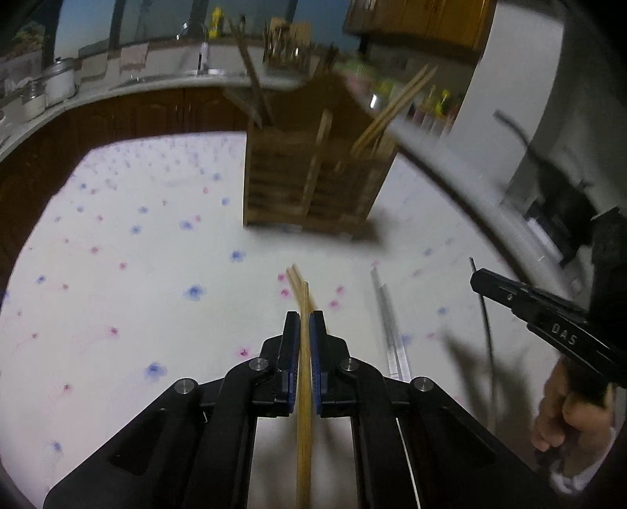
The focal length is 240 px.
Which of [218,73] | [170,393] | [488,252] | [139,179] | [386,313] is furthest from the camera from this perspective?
[218,73]

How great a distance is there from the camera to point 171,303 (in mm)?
189

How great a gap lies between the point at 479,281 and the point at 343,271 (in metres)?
0.143

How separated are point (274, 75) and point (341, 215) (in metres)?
1.463

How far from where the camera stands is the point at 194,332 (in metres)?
0.177

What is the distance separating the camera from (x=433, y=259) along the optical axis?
0.310 metres

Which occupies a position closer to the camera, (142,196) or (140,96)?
(142,196)

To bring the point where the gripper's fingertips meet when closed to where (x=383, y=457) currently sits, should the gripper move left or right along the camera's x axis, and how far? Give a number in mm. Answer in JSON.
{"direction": "right", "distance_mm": 19}

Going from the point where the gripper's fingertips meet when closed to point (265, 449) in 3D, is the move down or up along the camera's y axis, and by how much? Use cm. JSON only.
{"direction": "down", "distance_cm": 9.9}

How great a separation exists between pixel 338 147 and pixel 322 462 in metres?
0.264

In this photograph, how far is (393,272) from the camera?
0.275 m

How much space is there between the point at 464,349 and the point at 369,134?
267mm

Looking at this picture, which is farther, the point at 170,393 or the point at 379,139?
the point at 379,139

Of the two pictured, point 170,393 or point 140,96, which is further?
point 140,96

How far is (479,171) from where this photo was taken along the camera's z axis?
2.154ft

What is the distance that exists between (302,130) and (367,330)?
0.737ft

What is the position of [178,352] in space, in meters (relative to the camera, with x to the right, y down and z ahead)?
(-0.097, 0.075, 0.162)

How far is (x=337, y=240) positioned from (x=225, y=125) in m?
1.079

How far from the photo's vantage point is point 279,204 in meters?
0.258

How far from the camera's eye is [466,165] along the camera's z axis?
63.1 cm

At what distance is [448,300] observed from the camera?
0.856 feet

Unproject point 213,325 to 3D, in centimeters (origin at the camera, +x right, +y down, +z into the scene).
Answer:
(-7.3, 5.7, 18.6)

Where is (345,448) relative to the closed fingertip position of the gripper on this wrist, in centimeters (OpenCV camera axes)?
(3.3, 10.8, 0.5)

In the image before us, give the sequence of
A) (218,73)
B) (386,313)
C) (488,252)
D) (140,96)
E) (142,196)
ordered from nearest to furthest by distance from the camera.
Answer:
(386,313) < (142,196) < (488,252) < (140,96) < (218,73)

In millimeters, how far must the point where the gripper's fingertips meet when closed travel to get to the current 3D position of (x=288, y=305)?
87

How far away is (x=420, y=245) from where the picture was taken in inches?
12.78

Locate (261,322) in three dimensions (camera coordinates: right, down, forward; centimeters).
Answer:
(-3.4, 5.5, 19.9)
